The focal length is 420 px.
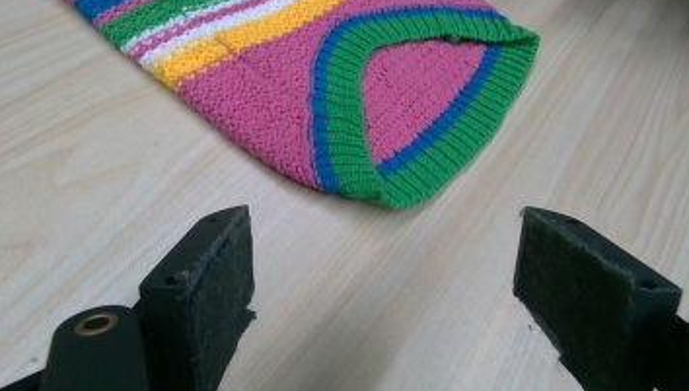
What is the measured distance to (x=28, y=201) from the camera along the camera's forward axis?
0.140 m

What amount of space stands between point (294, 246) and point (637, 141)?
183mm

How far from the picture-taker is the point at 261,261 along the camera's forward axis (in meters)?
0.144

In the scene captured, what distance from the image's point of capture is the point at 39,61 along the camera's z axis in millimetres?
170

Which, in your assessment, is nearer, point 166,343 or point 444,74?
point 166,343

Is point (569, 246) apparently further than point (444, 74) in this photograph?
No

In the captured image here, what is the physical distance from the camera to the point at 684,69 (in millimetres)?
253

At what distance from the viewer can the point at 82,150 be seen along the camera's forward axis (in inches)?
6.05

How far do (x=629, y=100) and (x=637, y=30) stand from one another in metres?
0.071

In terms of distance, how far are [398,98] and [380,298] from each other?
0.307 ft

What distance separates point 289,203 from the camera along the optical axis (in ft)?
0.518

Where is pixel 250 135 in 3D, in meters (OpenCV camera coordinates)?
(-0.036, -0.023, 0.163)

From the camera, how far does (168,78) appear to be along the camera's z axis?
17.2cm

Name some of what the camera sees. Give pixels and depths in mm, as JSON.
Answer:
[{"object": "hem", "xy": [394, 121], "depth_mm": 185}]

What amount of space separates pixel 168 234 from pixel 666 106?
261 millimetres

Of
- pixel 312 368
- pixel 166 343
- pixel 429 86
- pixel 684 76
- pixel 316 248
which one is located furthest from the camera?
pixel 684 76

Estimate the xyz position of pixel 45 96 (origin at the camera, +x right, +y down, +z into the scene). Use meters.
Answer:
(-0.114, -0.038, 0.163)

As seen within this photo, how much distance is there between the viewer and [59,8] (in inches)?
7.35
